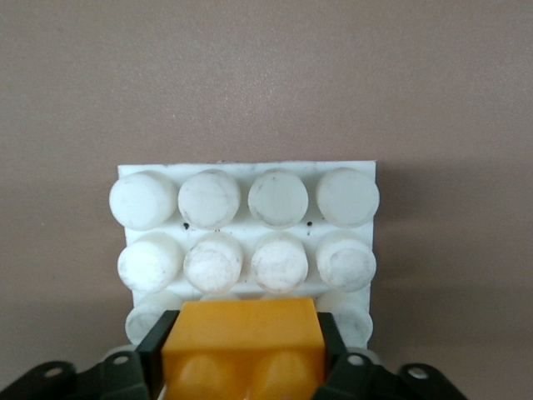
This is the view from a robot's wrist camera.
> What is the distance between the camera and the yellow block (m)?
0.11
